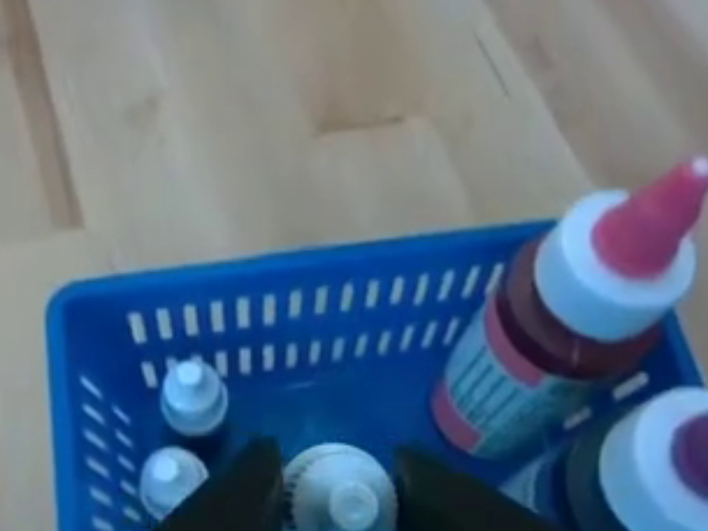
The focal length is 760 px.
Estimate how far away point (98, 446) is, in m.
0.179
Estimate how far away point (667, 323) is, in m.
0.182
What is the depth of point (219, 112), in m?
0.280
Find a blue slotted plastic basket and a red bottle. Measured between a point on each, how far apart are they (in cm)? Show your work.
Blue slotted plastic basket: at (326, 323), depth ≈ 21.2 cm
Red bottle: at (565, 330), depth ≈ 15.4 cm
Gap in the image plane ≈ 4.5 cm
Depth gap = 21.2 - 15.4 = 5.8 cm
Distance = √(gap in the image plane² + depth gap²) = √(4.5² + 5.8²) = 7.3 cm
